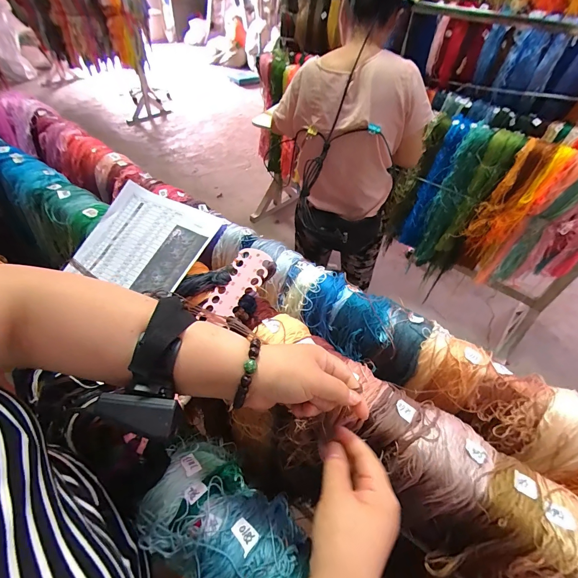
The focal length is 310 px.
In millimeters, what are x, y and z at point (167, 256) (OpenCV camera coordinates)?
(-195, -52, 493)

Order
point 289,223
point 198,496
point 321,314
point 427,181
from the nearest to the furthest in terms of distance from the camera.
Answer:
point 198,496 < point 321,314 < point 427,181 < point 289,223

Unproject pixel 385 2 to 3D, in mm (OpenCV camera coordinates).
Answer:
(260, -772, 833)

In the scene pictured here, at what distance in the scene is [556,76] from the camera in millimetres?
1222

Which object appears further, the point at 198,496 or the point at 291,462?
the point at 291,462

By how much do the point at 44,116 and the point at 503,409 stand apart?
1.433 m

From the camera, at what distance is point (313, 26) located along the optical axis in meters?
1.817

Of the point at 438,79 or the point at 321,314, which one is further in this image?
the point at 438,79

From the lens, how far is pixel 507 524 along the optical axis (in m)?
0.295

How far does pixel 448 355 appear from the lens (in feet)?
1.562

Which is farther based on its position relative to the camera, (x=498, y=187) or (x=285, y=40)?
(x=285, y=40)

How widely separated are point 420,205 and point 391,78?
0.816 meters

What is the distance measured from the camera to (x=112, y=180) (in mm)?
805

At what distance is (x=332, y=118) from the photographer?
90.7 centimetres

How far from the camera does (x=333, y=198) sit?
1041 mm

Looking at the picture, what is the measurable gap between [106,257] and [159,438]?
37.9 cm

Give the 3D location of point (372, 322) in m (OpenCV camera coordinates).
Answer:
(0.142, 0.057, 0.526)

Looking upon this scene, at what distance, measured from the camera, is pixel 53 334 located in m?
0.256

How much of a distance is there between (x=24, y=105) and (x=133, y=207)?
0.859m

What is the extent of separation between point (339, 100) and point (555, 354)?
6.163 ft

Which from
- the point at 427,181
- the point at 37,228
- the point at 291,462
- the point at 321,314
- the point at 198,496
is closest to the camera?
the point at 198,496

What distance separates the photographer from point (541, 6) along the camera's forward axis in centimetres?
119.4

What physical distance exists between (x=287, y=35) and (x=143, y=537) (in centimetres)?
238.3
